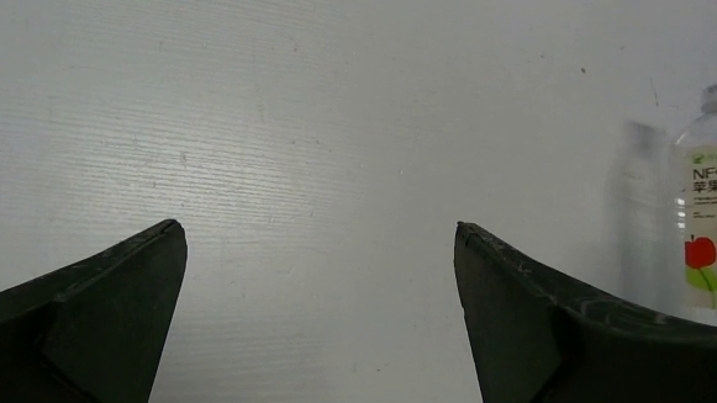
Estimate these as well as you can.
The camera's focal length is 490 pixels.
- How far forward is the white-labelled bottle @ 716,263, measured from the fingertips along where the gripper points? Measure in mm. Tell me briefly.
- About 105 millimeters.
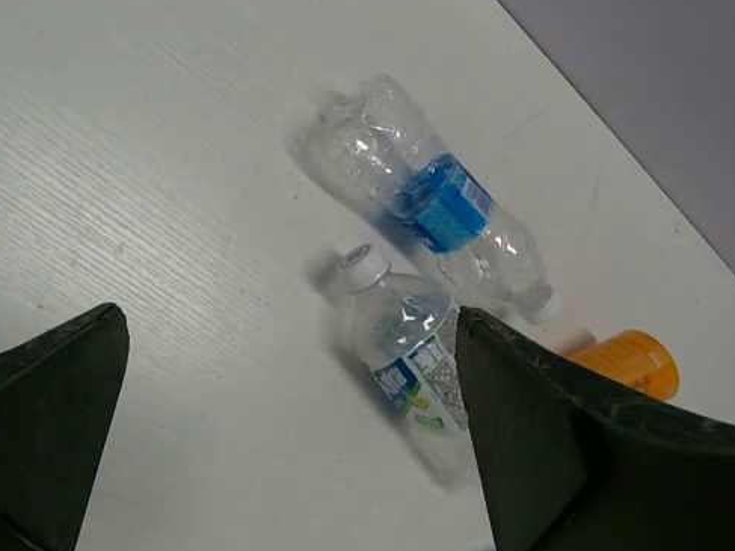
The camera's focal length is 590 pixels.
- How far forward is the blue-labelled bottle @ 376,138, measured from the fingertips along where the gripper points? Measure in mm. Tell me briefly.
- About 219 millimeters.
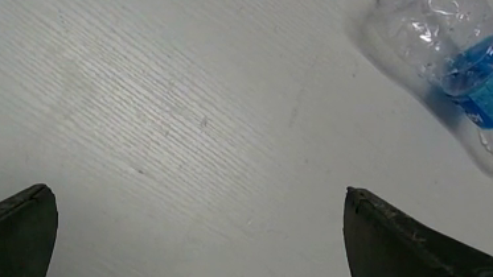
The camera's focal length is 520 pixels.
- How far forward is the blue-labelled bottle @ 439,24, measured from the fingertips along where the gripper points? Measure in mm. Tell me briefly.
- About 214 millimeters.
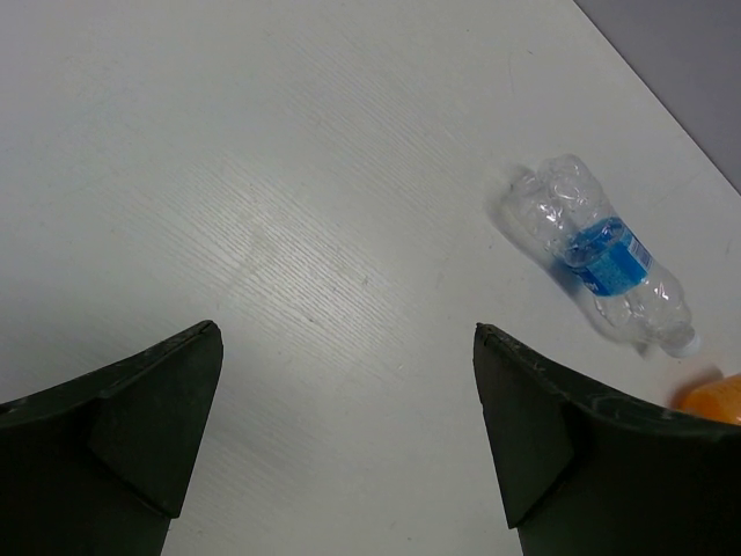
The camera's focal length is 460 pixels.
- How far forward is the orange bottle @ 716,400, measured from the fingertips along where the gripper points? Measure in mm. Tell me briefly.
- About 104 millimeters.
